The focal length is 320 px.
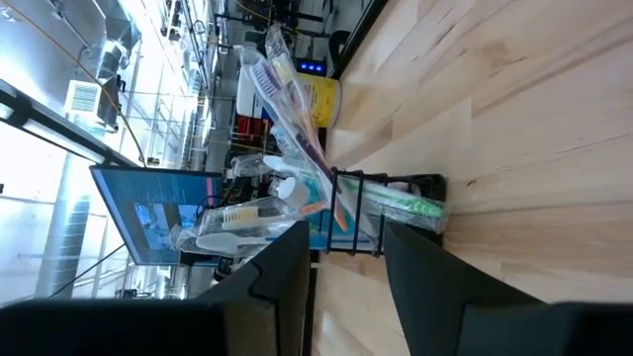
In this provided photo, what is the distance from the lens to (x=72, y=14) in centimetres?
303.6

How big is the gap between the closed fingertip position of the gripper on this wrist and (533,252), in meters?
0.149

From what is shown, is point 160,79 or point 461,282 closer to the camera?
point 461,282

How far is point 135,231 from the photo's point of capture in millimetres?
1305

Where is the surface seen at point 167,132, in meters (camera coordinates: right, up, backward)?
(-2.047, 0.657, -4.377)

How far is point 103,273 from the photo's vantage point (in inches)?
142.41

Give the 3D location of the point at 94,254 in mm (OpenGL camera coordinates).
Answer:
(-2455, -825, -3503)

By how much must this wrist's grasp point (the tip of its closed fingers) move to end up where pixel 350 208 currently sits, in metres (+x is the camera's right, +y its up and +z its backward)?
(0.018, -0.005, -0.159)

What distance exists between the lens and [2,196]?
8.368 feet

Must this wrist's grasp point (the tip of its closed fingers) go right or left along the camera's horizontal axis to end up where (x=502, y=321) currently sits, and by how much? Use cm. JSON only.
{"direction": "right", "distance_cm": 1.7}

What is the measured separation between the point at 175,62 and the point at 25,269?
296.7 centimetres

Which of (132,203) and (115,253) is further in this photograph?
(115,253)

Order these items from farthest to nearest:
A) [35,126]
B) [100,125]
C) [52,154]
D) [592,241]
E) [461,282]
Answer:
[100,125]
[52,154]
[35,126]
[592,241]
[461,282]

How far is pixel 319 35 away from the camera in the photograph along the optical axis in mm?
5265

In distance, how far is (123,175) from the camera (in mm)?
1077

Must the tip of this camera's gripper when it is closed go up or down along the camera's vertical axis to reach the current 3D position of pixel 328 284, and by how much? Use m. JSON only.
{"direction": "down", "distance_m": 0.186}

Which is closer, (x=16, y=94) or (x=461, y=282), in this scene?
(x=461, y=282)

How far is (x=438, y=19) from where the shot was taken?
1.081ft

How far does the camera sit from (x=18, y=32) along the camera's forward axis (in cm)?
252.0

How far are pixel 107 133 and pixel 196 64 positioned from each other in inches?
65.30

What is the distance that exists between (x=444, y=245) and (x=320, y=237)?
0.356 ft

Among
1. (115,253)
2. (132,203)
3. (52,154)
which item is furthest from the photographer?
(115,253)

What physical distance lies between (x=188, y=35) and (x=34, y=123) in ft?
8.837

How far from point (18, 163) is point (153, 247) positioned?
2236 millimetres

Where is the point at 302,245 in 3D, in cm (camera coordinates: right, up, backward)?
(-0.4, -1.8, -8.7)

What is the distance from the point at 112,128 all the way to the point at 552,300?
4.142 m

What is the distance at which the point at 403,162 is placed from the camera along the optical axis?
1.231 feet
